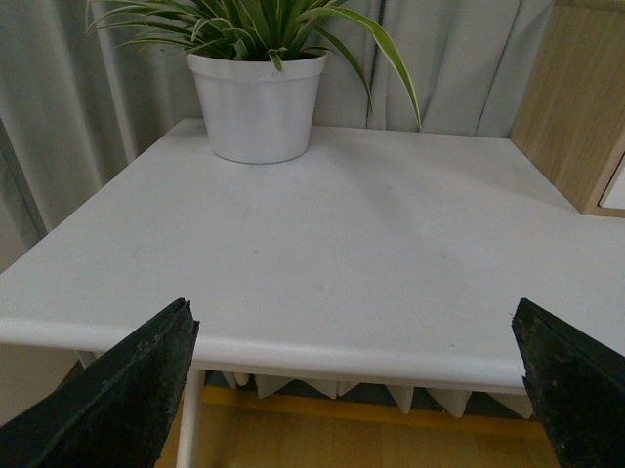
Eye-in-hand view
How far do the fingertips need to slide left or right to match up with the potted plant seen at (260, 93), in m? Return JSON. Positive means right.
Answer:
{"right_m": -0.071}
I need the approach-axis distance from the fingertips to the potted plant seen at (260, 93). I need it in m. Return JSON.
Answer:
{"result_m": 0.405}
